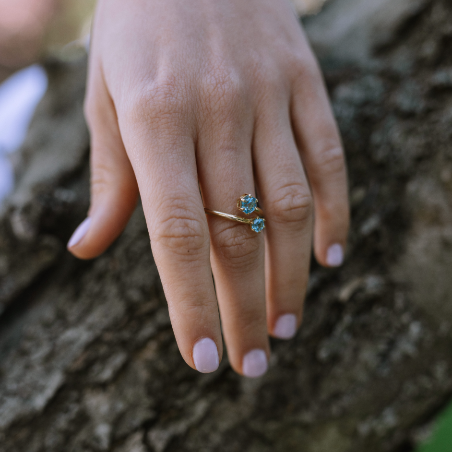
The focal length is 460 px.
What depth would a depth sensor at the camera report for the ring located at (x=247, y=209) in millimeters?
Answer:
Approx. 136mm
